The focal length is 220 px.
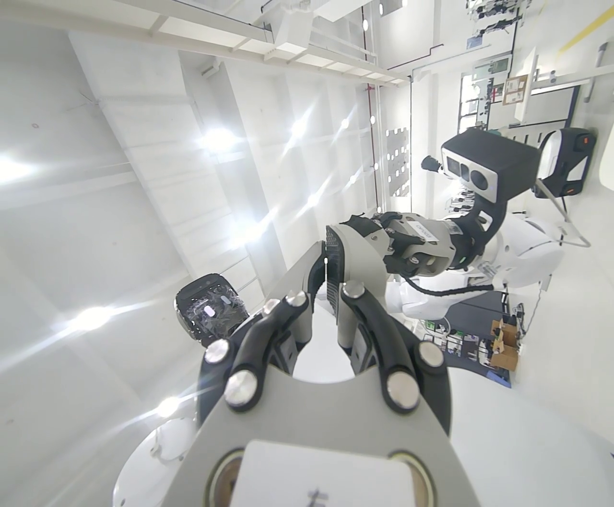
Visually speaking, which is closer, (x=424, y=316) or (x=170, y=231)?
(x=424, y=316)

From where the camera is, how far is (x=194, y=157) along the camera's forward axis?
391.1cm

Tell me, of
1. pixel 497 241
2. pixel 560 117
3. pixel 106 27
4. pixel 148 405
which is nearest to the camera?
pixel 497 241

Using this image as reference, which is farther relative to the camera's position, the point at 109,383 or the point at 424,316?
the point at 109,383

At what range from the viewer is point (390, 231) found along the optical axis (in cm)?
20.7

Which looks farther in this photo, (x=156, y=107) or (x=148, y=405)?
(x=148, y=405)

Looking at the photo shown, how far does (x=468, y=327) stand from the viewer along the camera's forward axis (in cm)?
415.3

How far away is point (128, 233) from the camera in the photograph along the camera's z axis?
3620 mm

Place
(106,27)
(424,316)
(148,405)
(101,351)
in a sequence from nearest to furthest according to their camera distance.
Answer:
1. (424,316)
2. (106,27)
3. (101,351)
4. (148,405)

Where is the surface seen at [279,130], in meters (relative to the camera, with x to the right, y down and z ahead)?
(-1.078, -2.486, 4.989)

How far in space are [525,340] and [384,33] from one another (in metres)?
7.962

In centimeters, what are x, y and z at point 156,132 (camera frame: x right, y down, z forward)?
(-274.8, -169.1, 347.2)

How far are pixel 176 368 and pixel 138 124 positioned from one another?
14.297ft

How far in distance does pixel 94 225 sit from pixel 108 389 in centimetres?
262.9

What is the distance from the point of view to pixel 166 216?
378.0cm

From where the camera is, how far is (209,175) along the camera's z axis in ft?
13.541

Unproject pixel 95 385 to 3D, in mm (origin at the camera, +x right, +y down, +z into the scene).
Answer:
(-3582, 2317, 3322)

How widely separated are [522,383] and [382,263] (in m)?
4.636

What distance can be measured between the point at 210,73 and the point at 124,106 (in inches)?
65.20

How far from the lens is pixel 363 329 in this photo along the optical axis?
7.7 cm

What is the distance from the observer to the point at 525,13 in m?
4.283

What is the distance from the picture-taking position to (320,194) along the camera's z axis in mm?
6051

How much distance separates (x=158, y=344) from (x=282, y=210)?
3564 mm
